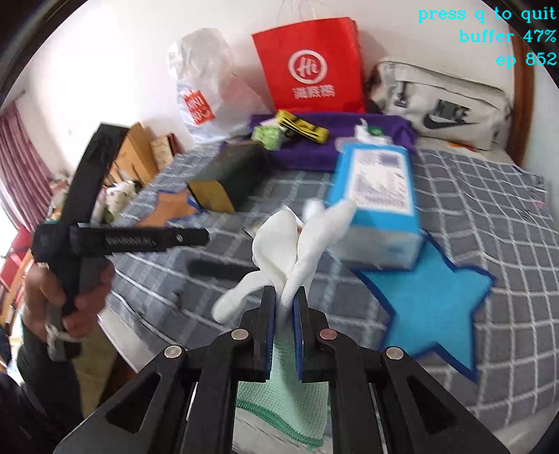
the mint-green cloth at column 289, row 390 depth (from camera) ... 8.9 cm.
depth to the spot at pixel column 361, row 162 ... 22.8 cm.
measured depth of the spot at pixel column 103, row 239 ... 11.2 cm.
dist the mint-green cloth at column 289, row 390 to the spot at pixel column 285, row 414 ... 1.5 cm.
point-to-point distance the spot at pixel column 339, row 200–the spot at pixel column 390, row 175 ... 6.9 cm.
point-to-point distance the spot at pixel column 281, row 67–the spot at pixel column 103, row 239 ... 49.7 cm.
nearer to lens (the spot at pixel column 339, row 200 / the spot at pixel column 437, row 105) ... The spot at pixel column 339, row 200.
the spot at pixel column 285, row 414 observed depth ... 8.4 cm.
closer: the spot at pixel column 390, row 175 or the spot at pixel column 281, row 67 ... The spot at pixel column 390, row 175.
